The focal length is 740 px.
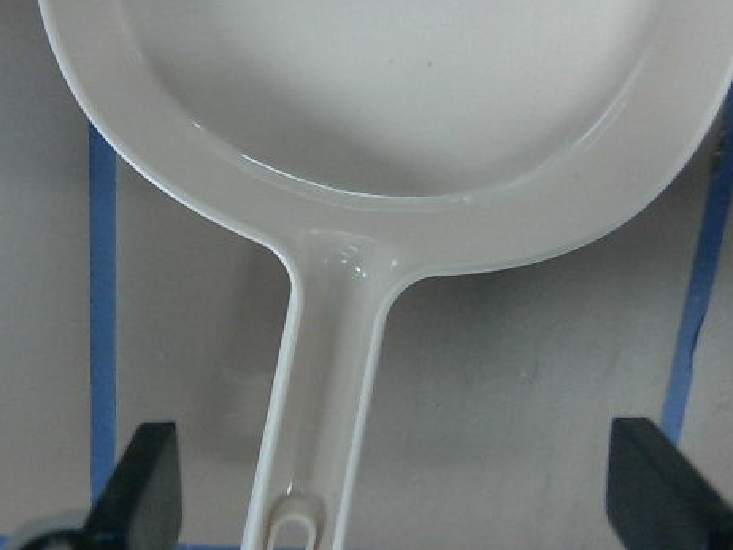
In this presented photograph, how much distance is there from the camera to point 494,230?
0.267 meters

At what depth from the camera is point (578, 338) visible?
30.8cm

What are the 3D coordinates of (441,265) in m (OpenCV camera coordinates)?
(0.025, -0.003, 0.249)

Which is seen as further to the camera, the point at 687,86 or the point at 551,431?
the point at 551,431

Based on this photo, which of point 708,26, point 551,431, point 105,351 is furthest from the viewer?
point 551,431

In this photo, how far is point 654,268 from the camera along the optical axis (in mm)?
302

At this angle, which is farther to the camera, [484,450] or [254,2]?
[484,450]

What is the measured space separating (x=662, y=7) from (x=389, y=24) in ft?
0.316

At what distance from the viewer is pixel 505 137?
0.278 m

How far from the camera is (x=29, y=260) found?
11.20 inches

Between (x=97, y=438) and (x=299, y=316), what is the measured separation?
0.125 metres

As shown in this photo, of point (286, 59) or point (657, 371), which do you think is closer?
point (286, 59)

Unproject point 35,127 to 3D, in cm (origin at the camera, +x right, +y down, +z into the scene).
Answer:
(-12.4, -5.5, 27.2)

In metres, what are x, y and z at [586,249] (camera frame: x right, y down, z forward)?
(0.087, -0.010, 0.299)

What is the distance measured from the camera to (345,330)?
238mm

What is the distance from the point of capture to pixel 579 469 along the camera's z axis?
0.323 metres

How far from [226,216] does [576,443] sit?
180mm

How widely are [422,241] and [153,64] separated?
0.116 m

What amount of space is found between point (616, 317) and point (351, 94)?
0.141 metres

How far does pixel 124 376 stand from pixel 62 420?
0.107 ft

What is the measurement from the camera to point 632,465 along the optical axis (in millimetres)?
135

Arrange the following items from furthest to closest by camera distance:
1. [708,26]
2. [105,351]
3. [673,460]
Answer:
[105,351] > [708,26] > [673,460]

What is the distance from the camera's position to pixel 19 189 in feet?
0.909
